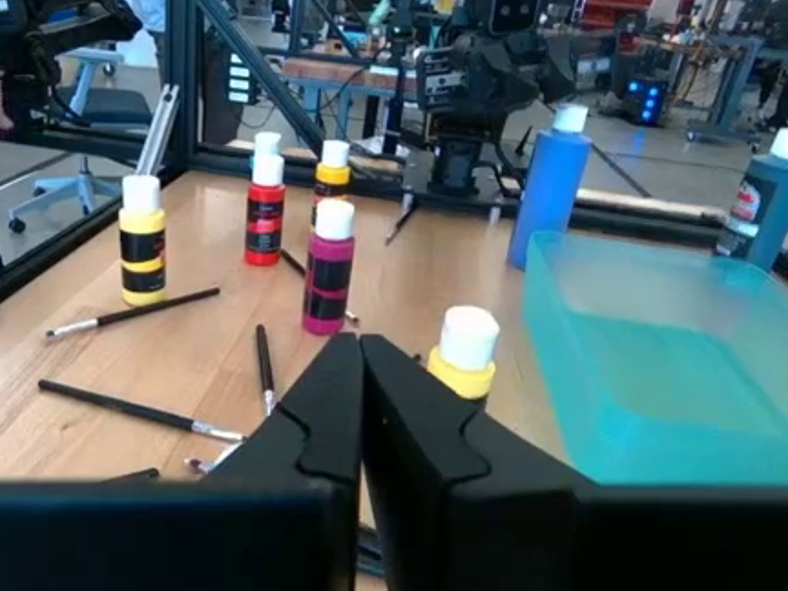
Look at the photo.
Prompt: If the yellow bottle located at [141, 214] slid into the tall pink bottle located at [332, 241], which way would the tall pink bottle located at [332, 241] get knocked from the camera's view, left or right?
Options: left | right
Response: right

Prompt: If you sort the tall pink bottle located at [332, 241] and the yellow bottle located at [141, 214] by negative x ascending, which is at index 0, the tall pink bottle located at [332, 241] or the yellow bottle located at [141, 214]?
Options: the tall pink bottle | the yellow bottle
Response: the tall pink bottle

